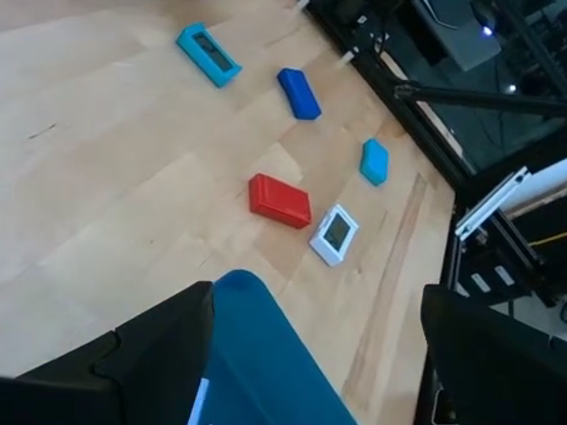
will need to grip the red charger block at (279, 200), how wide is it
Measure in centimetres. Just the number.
3.6
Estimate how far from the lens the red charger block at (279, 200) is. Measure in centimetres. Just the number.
37.1
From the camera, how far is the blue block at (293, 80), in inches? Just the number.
18.9
